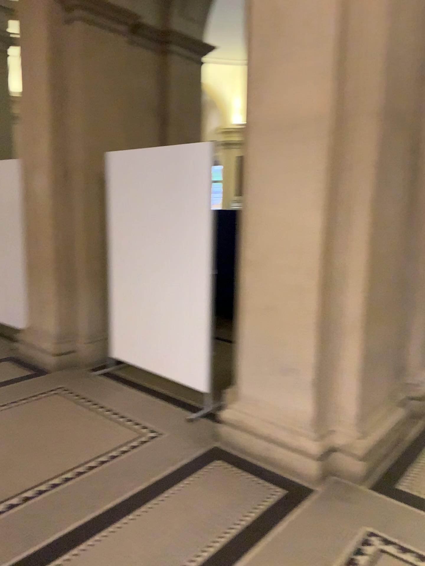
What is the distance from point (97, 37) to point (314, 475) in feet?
12.5

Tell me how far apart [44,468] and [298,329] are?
1.64 m

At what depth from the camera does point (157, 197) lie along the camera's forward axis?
11.8 feet

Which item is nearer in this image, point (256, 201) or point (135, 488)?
point (135, 488)

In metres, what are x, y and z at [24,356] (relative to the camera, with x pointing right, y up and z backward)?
(-1.74, -0.69, -4.33)

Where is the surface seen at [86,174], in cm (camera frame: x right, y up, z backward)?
(-114, 96, -421)

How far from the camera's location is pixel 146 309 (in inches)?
152

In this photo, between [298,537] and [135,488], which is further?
[135,488]

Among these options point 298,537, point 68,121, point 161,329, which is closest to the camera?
point 298,537

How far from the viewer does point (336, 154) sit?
98.3 inches

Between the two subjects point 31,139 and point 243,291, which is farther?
point 31,139

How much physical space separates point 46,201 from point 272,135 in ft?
8.03

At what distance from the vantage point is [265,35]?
2.58 m

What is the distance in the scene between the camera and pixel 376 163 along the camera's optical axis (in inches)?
97.1

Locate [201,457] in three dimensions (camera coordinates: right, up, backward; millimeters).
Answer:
(-72, -1064, -2836)

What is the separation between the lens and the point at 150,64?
15.2 feet

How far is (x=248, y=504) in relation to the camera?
2.38 m

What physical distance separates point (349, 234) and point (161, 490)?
1701 millimetres

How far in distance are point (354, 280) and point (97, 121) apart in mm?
2803

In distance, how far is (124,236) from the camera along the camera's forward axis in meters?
3.94

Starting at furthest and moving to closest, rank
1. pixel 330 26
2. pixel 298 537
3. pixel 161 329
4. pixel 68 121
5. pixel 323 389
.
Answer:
1. pixel 68 121
2. pixel 161 329
3. pixel 323 389
4. pixel 330 26
5. pixel 298 537

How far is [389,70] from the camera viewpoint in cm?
241

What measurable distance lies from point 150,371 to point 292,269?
1798mm
